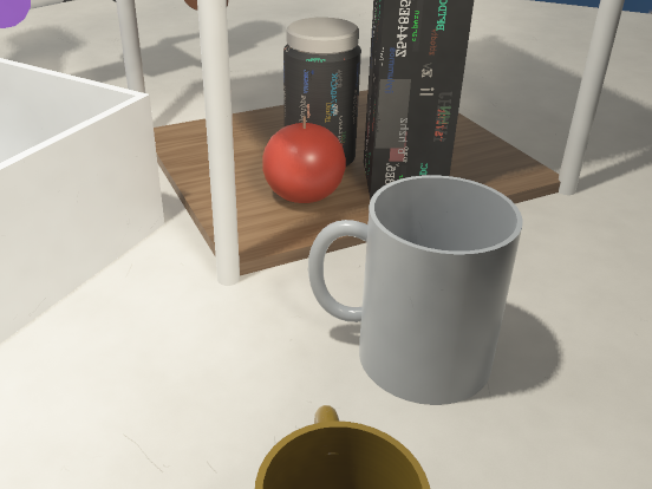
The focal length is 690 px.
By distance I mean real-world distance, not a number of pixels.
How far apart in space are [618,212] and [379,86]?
25.1cm

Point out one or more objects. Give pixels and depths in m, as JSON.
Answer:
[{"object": "box", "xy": [418, 49], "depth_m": 0.541}, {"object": "jar", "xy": [324, 77], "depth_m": 0.595}]

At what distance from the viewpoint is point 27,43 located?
1.00 metres

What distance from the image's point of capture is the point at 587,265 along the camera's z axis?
56.3 cm

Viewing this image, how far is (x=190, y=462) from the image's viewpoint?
39.1 centimetres

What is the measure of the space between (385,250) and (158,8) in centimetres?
92.6

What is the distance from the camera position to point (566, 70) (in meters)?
0.94

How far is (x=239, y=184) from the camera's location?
63.3cm

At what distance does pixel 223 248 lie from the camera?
507 millimetres

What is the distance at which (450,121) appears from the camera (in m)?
0.58

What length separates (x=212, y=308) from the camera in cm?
50.3

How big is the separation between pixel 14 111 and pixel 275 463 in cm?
47.3

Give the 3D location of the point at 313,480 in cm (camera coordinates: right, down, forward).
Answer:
(-0.6, 10.2, 30.1)

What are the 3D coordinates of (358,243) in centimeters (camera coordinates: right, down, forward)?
(2.7, -0.1, 57.7)
